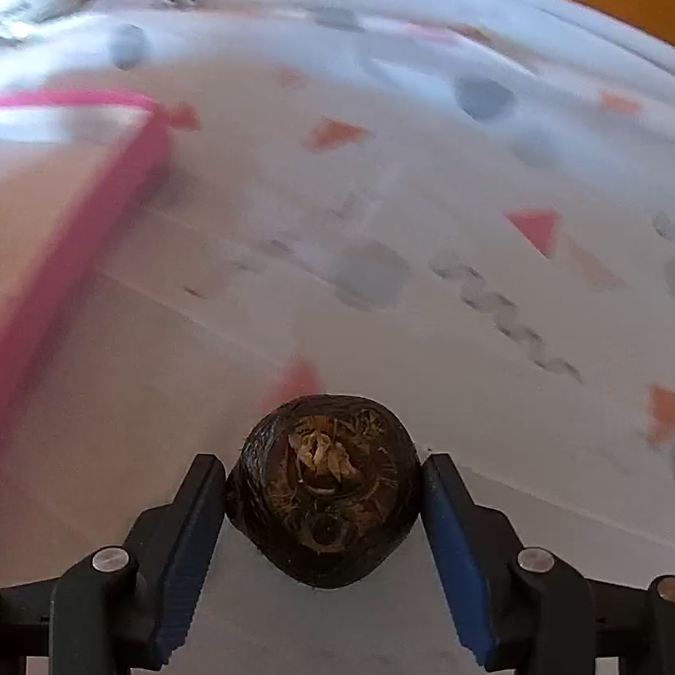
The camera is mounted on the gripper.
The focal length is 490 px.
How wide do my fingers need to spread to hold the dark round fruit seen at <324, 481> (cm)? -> 5
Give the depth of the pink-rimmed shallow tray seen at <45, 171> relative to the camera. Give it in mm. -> 219
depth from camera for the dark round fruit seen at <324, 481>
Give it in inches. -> 4
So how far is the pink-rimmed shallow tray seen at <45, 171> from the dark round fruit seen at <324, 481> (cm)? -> 22
